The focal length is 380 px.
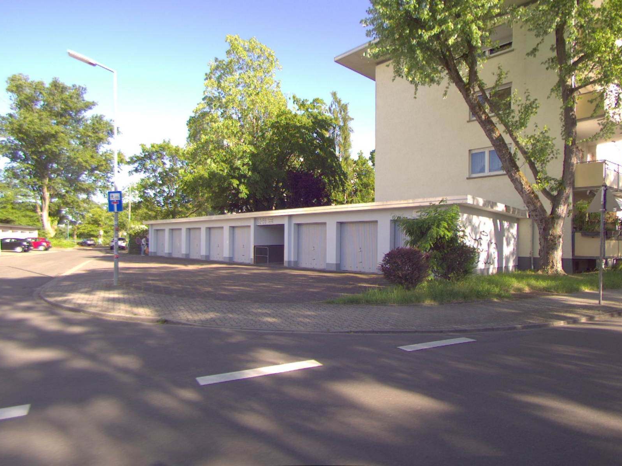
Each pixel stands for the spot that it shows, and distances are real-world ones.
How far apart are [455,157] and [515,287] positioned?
949 centimetres

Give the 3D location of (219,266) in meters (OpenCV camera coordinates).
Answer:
(-4.48, 1.59, 19.03)

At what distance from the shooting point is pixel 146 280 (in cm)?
1214

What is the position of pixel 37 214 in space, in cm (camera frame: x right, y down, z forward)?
(-3978, -264, 5719)

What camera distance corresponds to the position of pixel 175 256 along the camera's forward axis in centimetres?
2627

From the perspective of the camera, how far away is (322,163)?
107ft

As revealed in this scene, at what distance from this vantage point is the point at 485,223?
14.8 metres

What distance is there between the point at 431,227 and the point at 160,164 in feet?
179

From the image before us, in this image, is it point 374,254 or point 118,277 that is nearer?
point 118,277

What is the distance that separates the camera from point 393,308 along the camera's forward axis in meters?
8.21

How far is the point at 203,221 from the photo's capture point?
26.1m

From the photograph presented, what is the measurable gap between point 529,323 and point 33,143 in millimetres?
63306

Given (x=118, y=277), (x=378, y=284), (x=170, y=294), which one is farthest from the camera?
(x=118, y=277)

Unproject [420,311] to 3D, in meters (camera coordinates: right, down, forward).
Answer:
(2.28, 1.59, 7.94)

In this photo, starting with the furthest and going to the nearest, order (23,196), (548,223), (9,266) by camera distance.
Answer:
(23,196), (9,266), (548,223)

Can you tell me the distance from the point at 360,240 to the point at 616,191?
11516 mm

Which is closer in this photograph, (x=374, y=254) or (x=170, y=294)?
(x=170, y=294)

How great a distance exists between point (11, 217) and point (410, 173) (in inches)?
2195

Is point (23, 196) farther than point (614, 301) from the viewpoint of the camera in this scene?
Yes

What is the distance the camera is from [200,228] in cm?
2629

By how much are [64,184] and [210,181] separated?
129 feet

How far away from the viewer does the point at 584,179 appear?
1547 centimetres

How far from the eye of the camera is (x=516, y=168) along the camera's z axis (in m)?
14.2
